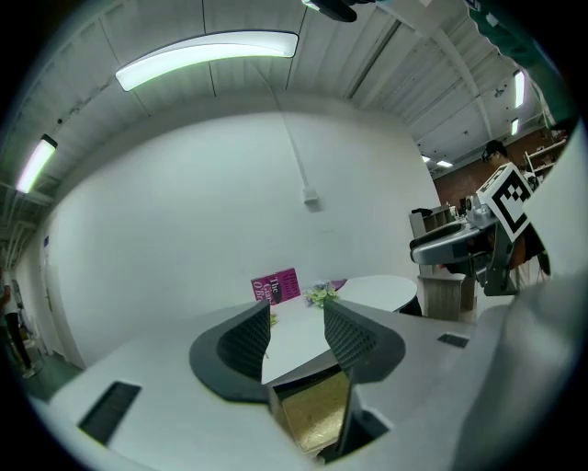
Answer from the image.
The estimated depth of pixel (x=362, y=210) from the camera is 100.1 cm.
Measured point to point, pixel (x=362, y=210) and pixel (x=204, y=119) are 151.5 cm apart.
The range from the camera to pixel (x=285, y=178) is 90.7 cm.
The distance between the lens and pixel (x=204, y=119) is 84.9 cm.
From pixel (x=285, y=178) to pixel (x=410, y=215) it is 122.1 cm.
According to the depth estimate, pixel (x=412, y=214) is 108.2 cm from the camera.
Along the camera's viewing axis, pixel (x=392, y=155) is 121.3 cm out.
